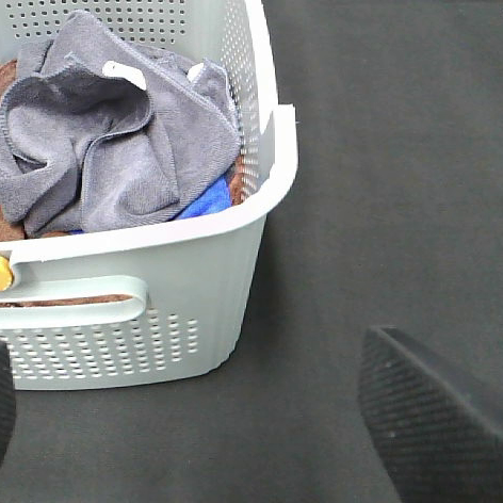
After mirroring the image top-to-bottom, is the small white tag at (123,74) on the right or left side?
Left
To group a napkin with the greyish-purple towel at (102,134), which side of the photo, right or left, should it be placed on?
Left
